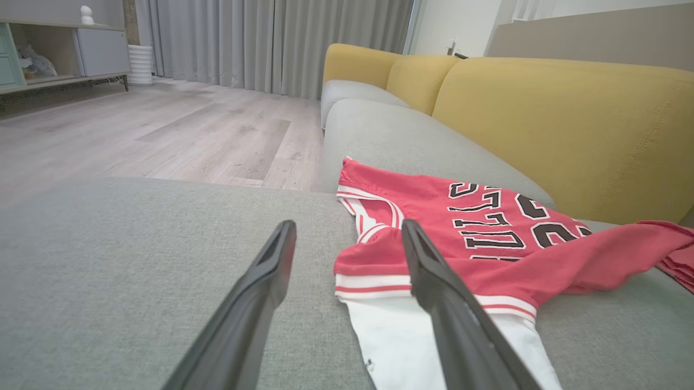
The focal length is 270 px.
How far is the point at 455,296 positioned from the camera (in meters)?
0.075

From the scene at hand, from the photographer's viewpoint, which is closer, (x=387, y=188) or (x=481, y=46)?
(x=387, y=188)

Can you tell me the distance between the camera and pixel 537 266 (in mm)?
221

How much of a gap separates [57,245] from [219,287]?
5.91 inches

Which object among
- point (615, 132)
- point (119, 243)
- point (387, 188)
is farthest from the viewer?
point (615, 132)

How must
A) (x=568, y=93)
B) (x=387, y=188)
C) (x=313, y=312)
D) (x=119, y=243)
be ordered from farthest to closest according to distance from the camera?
(x=568, y=93) > (x=387, y=188) > (x=119, y=243) > (x=313, y=312)

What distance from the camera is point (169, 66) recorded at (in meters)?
2.986

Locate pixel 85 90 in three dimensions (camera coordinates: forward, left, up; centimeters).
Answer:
(202.4, 212.1, 95.0)

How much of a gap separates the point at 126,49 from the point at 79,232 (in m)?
2.752

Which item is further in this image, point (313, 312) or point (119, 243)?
point (119, 243)

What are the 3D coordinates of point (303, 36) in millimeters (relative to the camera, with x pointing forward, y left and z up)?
(3014, 513, 1974)

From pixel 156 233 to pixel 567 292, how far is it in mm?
390

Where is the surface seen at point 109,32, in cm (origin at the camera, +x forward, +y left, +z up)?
(185.9, 178.0, 130.6)

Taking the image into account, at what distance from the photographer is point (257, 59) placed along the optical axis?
10.014 feet

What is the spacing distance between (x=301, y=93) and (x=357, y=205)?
333.7 cm

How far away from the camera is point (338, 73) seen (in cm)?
254.0

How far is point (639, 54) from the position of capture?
786mm

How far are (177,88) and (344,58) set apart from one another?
5.596 feet

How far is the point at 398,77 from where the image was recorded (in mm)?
2178

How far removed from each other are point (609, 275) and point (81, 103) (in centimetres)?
264.5

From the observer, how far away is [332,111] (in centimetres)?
126.4

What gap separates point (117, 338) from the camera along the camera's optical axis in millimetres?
152

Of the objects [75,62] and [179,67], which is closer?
[75,62]
